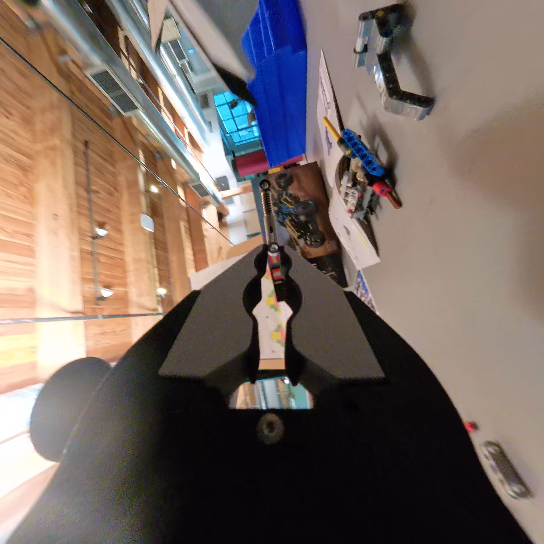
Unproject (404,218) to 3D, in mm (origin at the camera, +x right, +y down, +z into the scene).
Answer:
(101, -41, 175)

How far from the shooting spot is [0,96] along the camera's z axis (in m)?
2.432

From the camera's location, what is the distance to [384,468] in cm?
4.4

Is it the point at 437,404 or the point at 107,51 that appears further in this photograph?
the point at 107,51

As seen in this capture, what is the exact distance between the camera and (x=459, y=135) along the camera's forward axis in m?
0.108

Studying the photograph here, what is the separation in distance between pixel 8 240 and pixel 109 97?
2.380 metres

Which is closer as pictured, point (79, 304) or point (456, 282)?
point (456, 282)

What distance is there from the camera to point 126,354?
71mm

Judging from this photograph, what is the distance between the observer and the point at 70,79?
3.294 meters

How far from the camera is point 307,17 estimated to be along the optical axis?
1.025 feet

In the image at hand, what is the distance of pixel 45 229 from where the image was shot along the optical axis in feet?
8.090

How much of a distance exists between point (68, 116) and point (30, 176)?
0.889m

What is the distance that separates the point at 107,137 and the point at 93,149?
501 millimetres

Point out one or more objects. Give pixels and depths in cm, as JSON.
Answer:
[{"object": "shock absorber", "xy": [269, 212], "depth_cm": 15.3}]

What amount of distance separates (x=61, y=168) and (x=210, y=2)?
351.9cm

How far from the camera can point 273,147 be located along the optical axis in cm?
54.5

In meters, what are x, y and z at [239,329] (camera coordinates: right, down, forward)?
(-0.011, 0.020, 0.079)

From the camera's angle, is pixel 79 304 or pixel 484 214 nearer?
pixel 484 214
